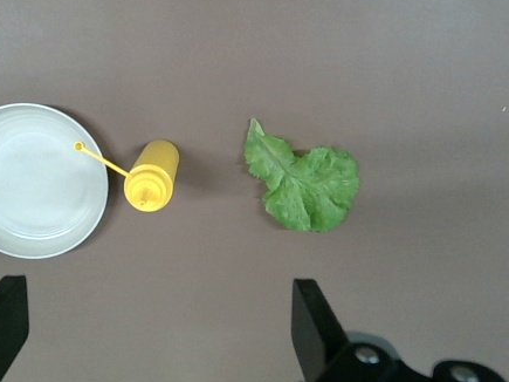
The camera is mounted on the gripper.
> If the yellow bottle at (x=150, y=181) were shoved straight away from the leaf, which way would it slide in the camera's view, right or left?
left
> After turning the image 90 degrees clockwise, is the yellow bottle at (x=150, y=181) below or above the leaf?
above
